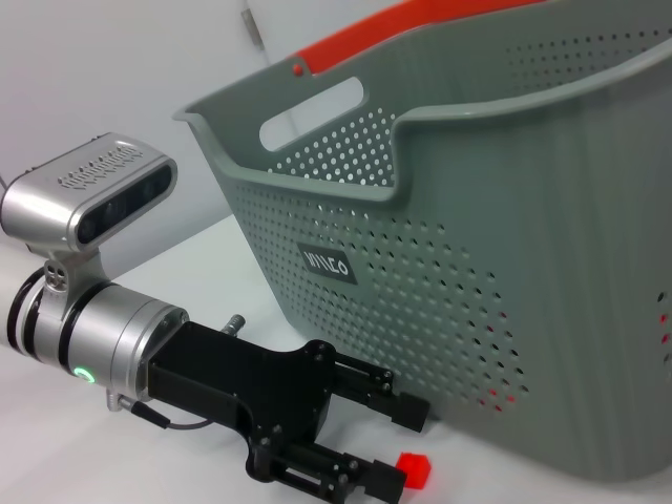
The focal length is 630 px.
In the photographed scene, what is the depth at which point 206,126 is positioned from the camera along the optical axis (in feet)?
1.358

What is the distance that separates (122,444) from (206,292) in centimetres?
20.8

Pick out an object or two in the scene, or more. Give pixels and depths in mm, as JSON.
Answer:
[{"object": "block", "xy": [415, 470], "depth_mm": 345}]

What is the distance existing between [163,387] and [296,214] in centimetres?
11.8

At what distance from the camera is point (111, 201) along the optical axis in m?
0.320

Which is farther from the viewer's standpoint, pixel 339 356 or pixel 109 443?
pixel 109 443

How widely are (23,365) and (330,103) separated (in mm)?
500

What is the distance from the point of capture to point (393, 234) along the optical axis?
0.295m

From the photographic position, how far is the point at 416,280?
302 millimetres

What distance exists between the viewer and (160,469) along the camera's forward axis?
1.405 ft

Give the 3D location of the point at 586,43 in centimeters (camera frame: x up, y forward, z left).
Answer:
(14.6, 44.2, -16.8)

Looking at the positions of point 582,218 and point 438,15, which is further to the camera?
point 438,15

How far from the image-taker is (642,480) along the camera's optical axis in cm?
29.8

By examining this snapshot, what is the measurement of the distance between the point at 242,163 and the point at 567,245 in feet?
1.062

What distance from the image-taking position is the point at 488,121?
0.213 m

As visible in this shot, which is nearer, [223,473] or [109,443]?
[223,473]

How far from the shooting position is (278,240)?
41.1 cm

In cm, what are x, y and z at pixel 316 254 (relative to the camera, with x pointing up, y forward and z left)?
(0.1, 37.2, 1.5)
